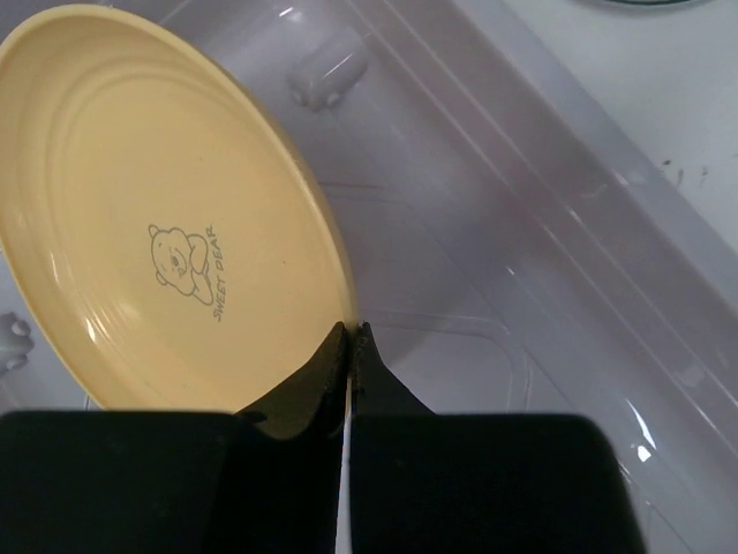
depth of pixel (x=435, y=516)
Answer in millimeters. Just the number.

30

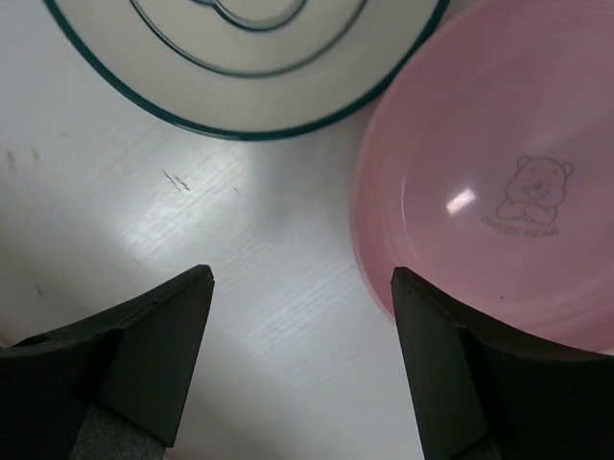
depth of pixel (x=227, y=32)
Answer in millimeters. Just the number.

170

